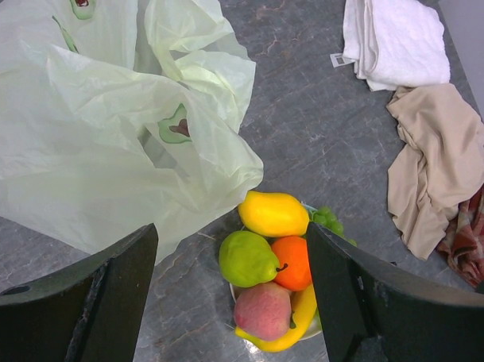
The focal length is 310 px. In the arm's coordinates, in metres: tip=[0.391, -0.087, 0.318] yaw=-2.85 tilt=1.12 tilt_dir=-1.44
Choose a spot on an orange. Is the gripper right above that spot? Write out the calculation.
Orange: at (290, 249)
Spot straight below the gripper: (166, 250)
Error right in the picture ≈ 0.160 m
Error up in the picture ≈ 0.000 m
Picture right, in the arm's axes = (cos(yaw), sin(yaw)) = (cos(-2.85), sin(-2.85)) = (-0.958, -0.287)
Picture up, in the arm's axes = (-sin(yaw), cos(yaw)) = (0.287, -0.958)
Move = error right * picture right + error up * picture up = 0.160 * (-0.958, -0.287) + 0.000 * (0.287, -0.958) = (-0.153, -0.046) m
New position = tip + move = (0.391, -0.087) + (-0.153, -0.046) = (0.238, -0.133) m
Distance to move = sqrt((-0.153)^2 + (-0.046)^2) = 0.160 m
Lined up (within 0.02 m)? 0.160 >= 0.02, so no
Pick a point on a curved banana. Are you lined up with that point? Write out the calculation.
Curved banana: at (304, 299)
Spot straight below the gripper: (166, 250)
Error right in the picture ≈ 0.191 m
Error up in the picture ≈ -0.070 m
Picture right, in the arm's axes = (cos(yaw), sin(yaw)) = (cos(-2.85), sin(-2.85)) = (-0.958, -0.287)
Picture up, in the arm's axes = (-sin(yaw), cos(yaw)) = (0.287, -0.958)
Move = error right * picture right + error up * picture up = 0.191 * (-0.958, -0.287) + (-0.070) * (0.287, -0.958) = (-0.203, 0.012) m
New position = tip + move = (0.391, -0.087) + (-0.203, 0.012) = (0.188, -0.075) m
Distance to move = sqrt((-0.203)^2 + 0.012^2) = 0.203 m
Lined up (within 0.02 m)? 0.203 >= 0.02, so no
